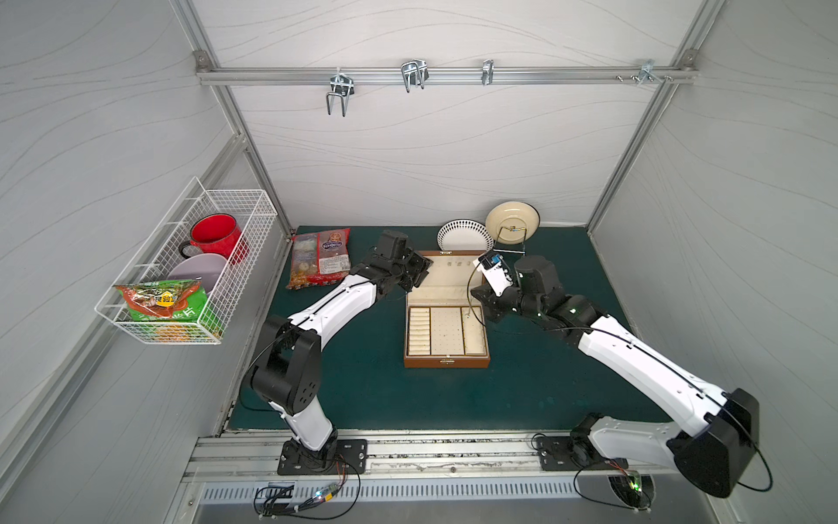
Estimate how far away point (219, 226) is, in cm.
67.8
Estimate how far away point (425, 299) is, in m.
0.956
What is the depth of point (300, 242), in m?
1.125
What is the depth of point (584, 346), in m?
0.524
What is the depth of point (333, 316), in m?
0.529
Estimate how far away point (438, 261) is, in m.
0.894
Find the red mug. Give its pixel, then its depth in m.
(215, 233), 0.663 m
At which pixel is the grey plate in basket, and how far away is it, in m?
(208, 268), 0.652 m
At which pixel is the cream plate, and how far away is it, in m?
(510, 223), 1.055 m
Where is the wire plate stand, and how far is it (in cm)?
(494, 248), 113.6 cm
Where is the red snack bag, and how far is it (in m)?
(322, 257), 1.094 m
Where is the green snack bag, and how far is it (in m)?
(178, 309), 0.545 m
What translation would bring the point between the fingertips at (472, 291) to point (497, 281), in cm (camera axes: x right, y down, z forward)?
3.8, -3.1, -9.9
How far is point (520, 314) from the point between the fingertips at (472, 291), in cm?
14.6
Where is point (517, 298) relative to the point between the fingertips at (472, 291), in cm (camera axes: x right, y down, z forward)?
7.2, 0.1, -12.8
